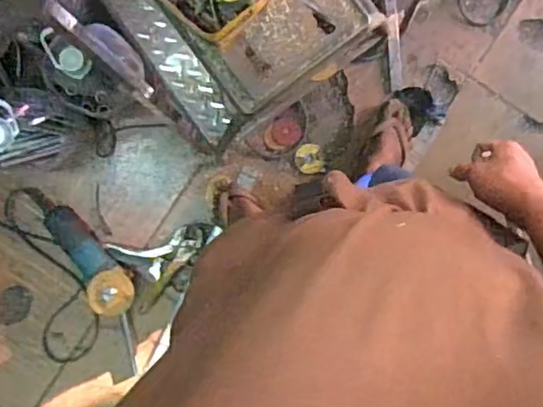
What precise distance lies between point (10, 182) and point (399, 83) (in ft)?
2.786

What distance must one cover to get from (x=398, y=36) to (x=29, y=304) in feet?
3.216

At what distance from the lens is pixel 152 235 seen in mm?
1314

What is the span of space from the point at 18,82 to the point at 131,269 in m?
0.467

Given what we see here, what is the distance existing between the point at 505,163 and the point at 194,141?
79.5cm

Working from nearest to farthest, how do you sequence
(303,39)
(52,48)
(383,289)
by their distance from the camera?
(383,289)
(303,39)
(52,48)

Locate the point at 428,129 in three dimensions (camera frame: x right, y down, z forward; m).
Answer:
(0.348, -0.165, 1.299)

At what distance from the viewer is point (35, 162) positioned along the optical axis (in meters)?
1.174

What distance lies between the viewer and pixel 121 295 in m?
1.253

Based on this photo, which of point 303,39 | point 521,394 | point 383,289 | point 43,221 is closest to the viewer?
point 521,394

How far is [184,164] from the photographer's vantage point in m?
1.304

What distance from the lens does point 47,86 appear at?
1.049 metres

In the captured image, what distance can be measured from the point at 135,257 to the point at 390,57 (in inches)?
27.85

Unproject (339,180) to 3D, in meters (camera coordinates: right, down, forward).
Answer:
(0.067, -0.024, 0.582)

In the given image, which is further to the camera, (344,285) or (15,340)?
(15,340)

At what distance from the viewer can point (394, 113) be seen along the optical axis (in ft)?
4.141

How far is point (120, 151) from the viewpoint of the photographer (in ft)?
4.255

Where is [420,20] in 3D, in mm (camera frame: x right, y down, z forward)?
(330, -405, 1267)

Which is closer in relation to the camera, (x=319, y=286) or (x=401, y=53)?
(x=319, y=286)

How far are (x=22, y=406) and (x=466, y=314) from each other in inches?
48.98

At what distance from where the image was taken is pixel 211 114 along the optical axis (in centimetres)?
106.8

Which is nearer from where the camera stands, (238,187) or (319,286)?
(319,286)

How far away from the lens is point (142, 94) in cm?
104.6
